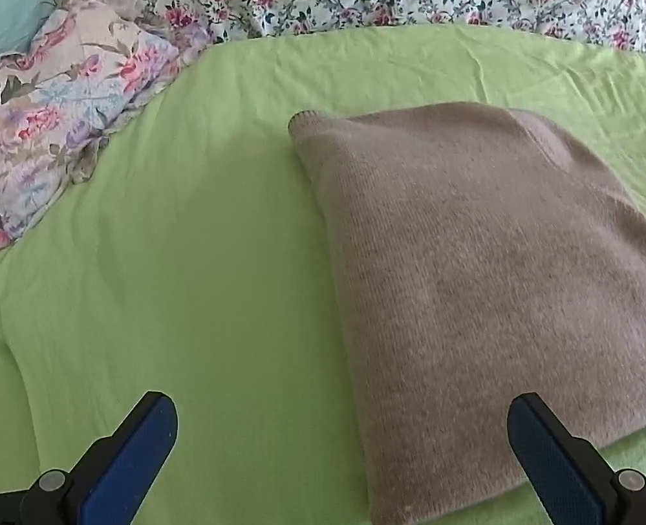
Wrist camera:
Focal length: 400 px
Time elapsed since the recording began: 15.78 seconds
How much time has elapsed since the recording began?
15.78 seconds have elapsed since the recording began.
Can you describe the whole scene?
A light green sheet covers most of the view, and a folded brown knitted item rests on its right side. Floral-patterned fabrics run along the top and upper left, with a bit of teal fabric in the top left corner. Black gripper fingers with dark blue pads reach in from the lower left and lower right.
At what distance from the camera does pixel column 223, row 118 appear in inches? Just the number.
16.7
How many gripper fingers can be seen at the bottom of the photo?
There are two gripper fingers.
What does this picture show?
A folded brown knit garment lies on a green sheet, with floral fabric behind it and gripper fingers in the foreground.
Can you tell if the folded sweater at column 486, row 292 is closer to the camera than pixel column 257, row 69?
yes
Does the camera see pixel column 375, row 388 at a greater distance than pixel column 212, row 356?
no
